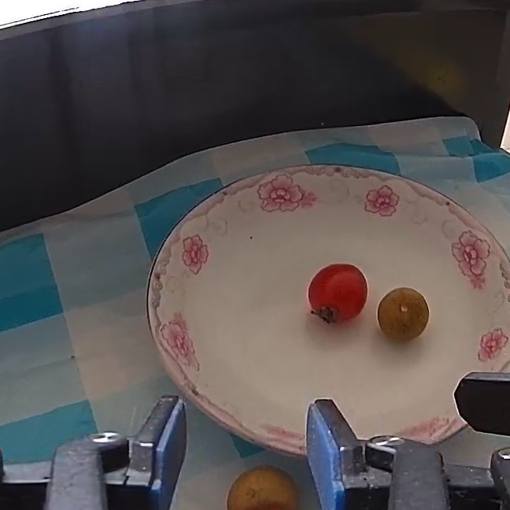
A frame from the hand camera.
<question>Does the red tomato @ <340, 287> surpass 2 inches in width? Return a boolean.</question>
<answer>False</answer>
<question>Quick one: depth of the red tomato @ <340, 287>? Use a full sentence.</question>
<answer>The depth of the red tomato @ <340, 287> is 11.0 inches.</answer>
<question>I want to know how far the red tomato @ <340, 287> is from the white floral plate @ <239, 338>. Reply in plain English.</question>
<answer>Straight-line distance, the red tomato @ <340, 287> to the white floral plate @ <239, 338>: 2.2 inches.</answer>
